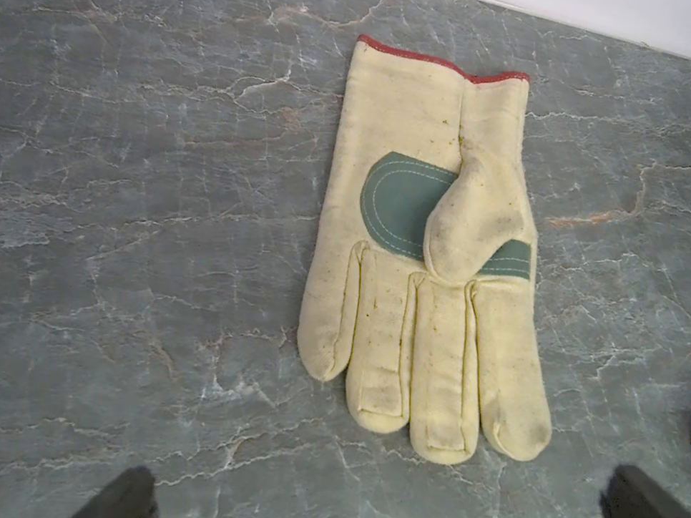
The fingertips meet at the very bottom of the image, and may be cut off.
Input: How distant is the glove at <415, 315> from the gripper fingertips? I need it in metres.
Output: 0.171 m in a straight line.
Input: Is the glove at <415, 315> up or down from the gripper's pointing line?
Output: The gripper should go down.
